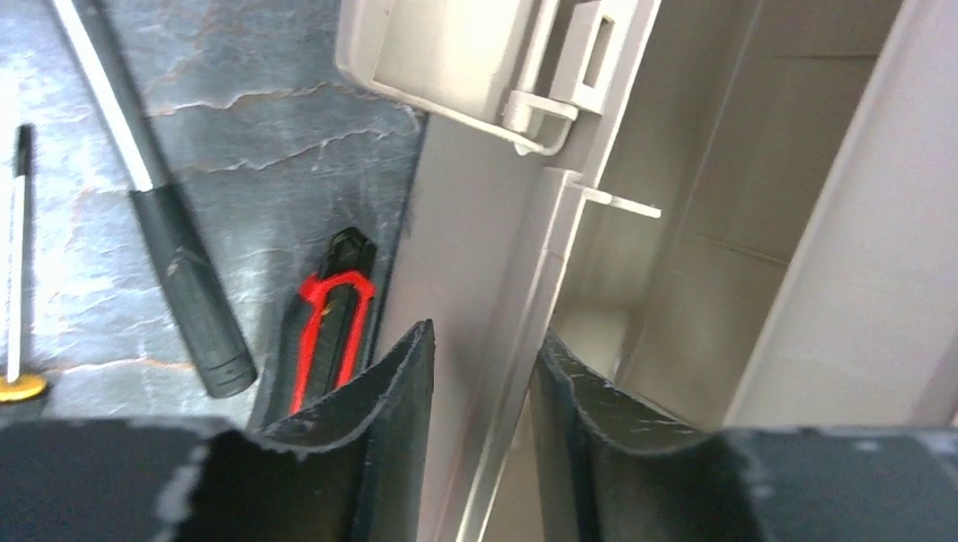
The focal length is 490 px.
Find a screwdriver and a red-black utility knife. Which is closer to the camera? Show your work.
Screwdriver: pixel (22, 386), depth ≈ 14.6 cm
Red-black utility knife: pixel (324, 321), depth ≈ 19.2 cm
Compare the depths: 14.6 < 19.2
Closer to the camera: screwdriver
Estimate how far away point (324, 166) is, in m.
0.18
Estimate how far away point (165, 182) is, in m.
0.15
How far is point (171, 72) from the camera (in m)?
0.15
